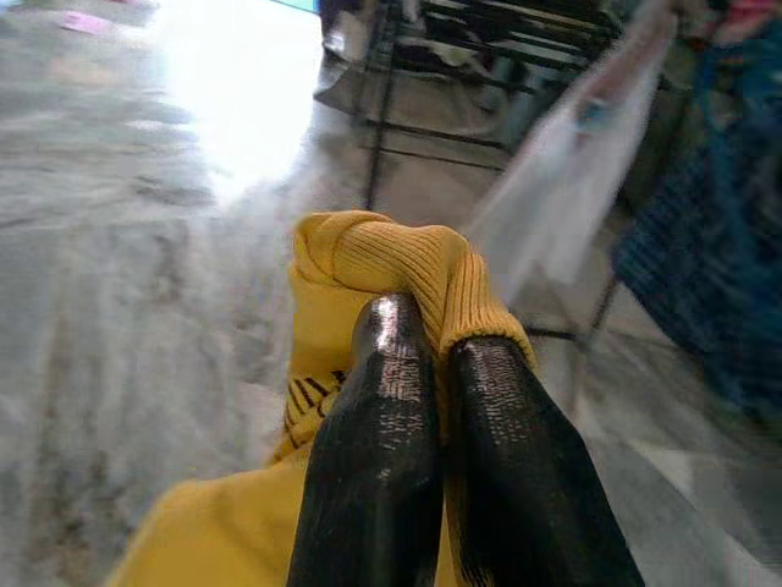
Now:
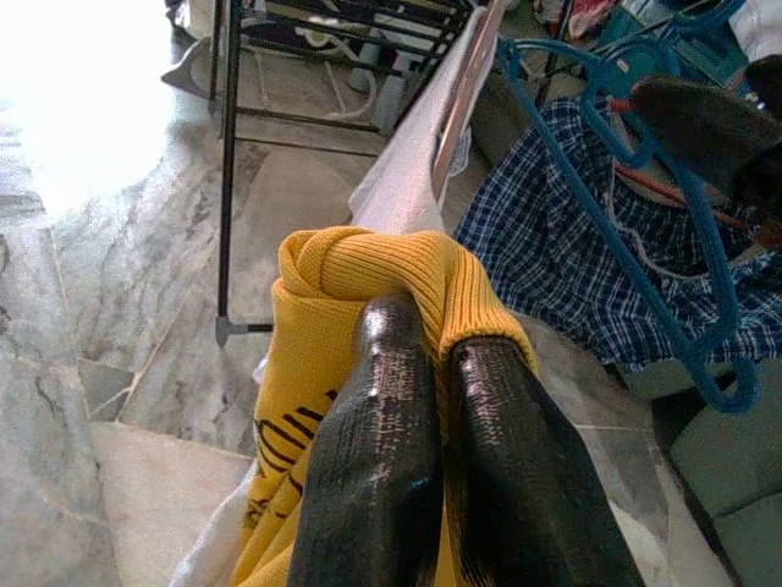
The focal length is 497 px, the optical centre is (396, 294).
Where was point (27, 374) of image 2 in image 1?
[192, 334]
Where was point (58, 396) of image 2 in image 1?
[213, 356]
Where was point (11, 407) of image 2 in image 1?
[179, 359]
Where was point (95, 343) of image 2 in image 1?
[245, 315]
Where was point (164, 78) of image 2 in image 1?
[316, 96]
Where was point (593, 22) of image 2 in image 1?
[746, 35]
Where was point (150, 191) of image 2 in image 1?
[297, 192]
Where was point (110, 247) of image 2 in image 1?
[262, 237]
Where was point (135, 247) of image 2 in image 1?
[281, 239]
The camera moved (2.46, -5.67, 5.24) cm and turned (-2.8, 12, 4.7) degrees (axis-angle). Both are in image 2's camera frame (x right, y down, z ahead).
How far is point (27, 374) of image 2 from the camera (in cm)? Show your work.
Same point in image 1: (192, 334)
Lens distortion: small
Corrected for the turn = (192, 334) rotated by (2.8, -12, -4.7) degrees = (62, 336)
Disparity in y = 336 − 374 = -38 px
Pixels from centre = 336 − 294 = 42 px
Depth = (focal length × move down − pixels from centre × move ahead) / disparity = (497 × (-5.67) − 42 × 5.24) / (-38) = (-2817.99 − 220.08) / (-38) = -3038.07 / (-38) = 79.9 cm
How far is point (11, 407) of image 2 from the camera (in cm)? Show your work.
Same point in image 1: (179, 359)
Lens distortion: small
Corrected for the turn = (179, 359) rotated by (2.8, -12, -4.7) degrees = (49, 365)
Disparity in y = 365 − 407 = -42 px
Pixels from centre = 365 − 294 = 71 px
Depth = (focal length × move down − pixels from centre × move ahead) / disparity = (497 × (-5.67) − 71 × 5.24) / (-42) = (-2817.99 − 372.04) / (-42) = -3190.03 / (-42) = 76.0 cm
